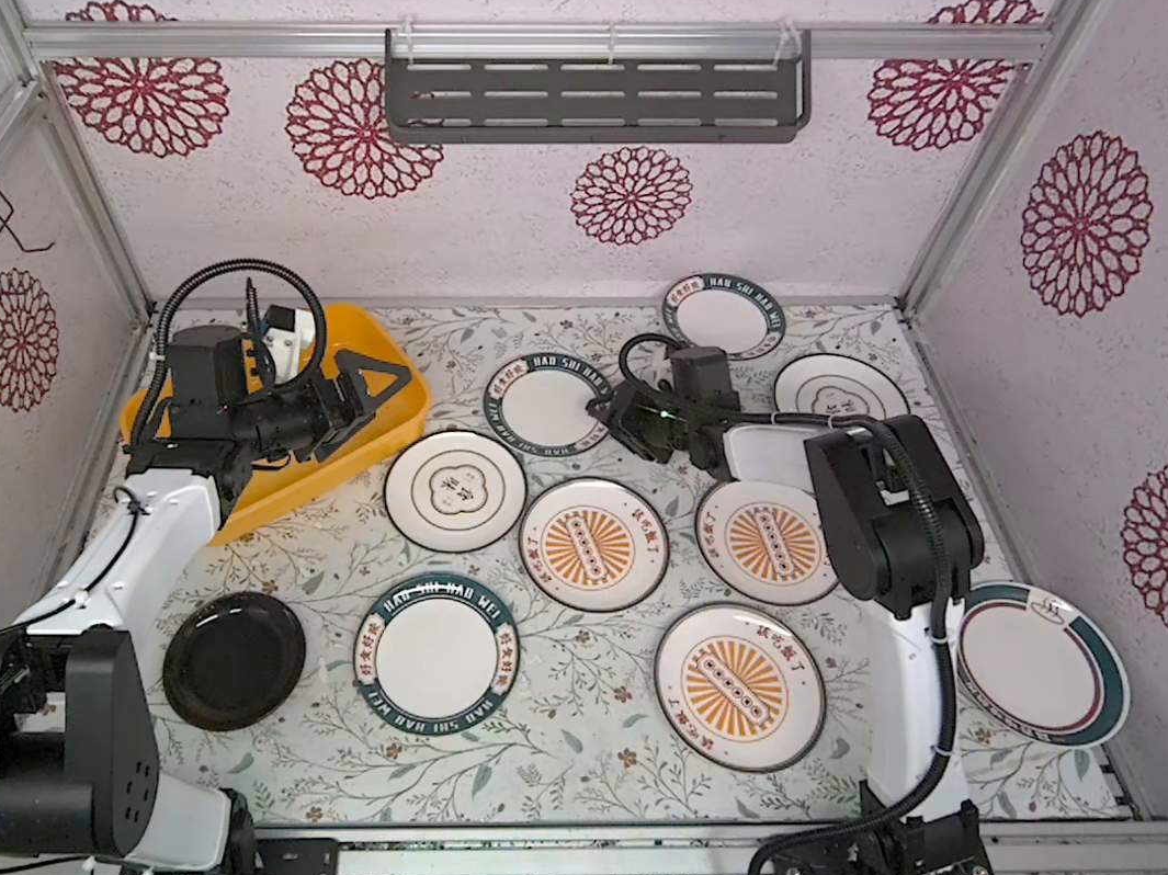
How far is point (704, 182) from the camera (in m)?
1.142
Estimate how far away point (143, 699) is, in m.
0.467
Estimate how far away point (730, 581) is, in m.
0.942
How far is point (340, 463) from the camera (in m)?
0.978
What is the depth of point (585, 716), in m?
0.855
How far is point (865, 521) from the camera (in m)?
0.597
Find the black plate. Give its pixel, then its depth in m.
(237, 656), 0.883 m
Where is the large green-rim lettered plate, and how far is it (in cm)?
(434, 654), 89.3 cm
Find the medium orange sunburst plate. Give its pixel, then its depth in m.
(596, 545), 0.977 m
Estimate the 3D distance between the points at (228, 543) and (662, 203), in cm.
74.3
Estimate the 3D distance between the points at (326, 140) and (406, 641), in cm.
64.4
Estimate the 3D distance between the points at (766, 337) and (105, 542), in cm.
94.3
